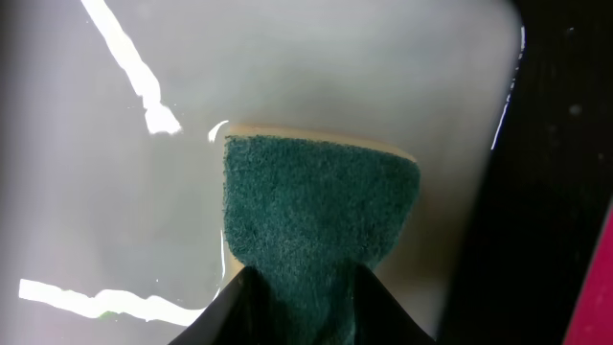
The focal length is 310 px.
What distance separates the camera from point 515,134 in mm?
104

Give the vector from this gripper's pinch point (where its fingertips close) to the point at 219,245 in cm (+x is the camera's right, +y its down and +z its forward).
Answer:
(-3.0, -0.8, 1.6)

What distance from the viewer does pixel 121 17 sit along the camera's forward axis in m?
0.099

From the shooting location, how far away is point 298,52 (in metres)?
0.105

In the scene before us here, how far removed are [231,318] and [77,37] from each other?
100 millimetres

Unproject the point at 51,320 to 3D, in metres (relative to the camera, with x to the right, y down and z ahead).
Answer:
(-0.091, 0.052, 0.110)

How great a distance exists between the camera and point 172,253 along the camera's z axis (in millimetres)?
111

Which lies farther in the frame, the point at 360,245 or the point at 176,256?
the point at 176,256

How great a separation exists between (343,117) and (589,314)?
5.28 inches

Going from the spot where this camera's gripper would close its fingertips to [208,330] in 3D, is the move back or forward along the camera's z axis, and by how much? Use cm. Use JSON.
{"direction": "back", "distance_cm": 3.5}

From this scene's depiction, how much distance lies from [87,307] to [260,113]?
9.3cm

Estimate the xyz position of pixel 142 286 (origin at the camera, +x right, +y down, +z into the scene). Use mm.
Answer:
(-59, 41, 111)

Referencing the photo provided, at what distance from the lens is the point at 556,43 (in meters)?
0.096

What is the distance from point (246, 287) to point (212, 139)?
51mm

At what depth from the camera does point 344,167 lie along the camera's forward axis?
8.7 cm

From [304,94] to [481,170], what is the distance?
0.233 ft

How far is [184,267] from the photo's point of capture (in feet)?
0.366

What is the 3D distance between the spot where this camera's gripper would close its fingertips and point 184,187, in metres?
0.052

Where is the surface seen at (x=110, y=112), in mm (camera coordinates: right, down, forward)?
(-65, -20, 103)

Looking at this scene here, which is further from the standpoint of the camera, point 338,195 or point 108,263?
point 108,263

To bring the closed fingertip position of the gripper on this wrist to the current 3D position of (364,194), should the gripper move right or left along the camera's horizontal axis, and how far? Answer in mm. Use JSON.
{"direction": "right", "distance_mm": 17}

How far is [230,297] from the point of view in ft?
0.238

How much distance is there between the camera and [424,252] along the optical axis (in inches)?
4.66

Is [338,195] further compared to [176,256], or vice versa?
[176,256]

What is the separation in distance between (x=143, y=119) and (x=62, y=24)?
0.124 ft
